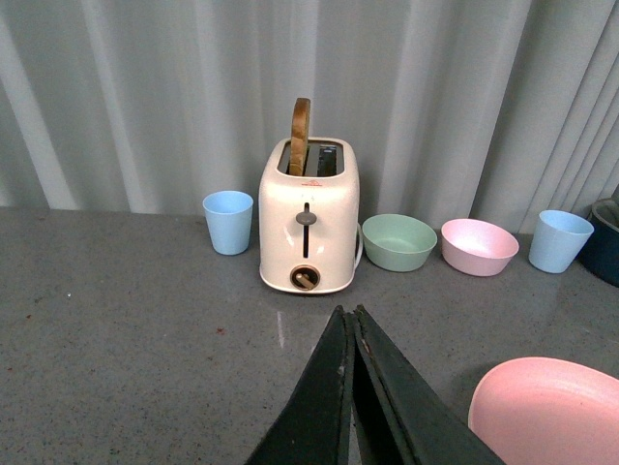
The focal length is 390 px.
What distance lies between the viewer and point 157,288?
55.0cm

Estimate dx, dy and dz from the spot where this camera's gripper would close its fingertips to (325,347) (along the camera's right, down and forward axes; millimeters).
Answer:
(-6, 1, -22)

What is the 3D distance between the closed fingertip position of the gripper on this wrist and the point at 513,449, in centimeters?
35.7

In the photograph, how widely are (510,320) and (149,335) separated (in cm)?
46.8

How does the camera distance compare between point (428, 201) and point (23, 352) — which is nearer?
point (23, 352)

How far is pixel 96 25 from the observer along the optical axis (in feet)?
1.796

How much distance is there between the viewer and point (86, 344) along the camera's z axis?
0.457 m

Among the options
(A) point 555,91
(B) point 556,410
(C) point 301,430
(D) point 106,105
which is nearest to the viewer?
(C) point 301,430

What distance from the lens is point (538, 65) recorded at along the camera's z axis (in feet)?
1.853

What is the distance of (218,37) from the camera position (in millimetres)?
558

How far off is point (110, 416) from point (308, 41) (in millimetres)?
539

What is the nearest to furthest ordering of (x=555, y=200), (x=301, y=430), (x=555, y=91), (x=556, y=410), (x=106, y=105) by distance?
1. (x=301, y=430)
2. (x=556, y=410)
3. (x=555, y=91)
4. (x=106, y=105)
5. (x=555, y=200)

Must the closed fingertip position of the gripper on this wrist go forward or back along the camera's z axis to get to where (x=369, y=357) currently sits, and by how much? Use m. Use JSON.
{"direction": "back", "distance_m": 0.025}

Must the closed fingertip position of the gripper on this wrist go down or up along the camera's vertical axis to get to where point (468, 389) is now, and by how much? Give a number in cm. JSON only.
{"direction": "down", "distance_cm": 14.3}

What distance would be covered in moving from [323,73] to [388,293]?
13.86 inches

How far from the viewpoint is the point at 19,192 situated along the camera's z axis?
749 mm

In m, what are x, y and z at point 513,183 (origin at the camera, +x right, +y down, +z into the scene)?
(0.350, -0.094, 0.659)

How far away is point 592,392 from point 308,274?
0.334 m

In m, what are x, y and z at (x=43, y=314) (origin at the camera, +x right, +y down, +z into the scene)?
(-0.347, 0.099, 0.499)

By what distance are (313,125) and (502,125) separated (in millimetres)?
313

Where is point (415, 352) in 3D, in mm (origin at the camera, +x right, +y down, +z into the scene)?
(127, 136, 461)

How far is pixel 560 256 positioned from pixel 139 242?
67.9 cm

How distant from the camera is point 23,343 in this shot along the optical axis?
456mm

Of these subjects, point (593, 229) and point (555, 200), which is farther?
point (555, 200)

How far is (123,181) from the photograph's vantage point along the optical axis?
2.368 feet

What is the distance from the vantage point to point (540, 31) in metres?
0.550

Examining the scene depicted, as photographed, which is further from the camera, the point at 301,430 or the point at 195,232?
the point at 195,232
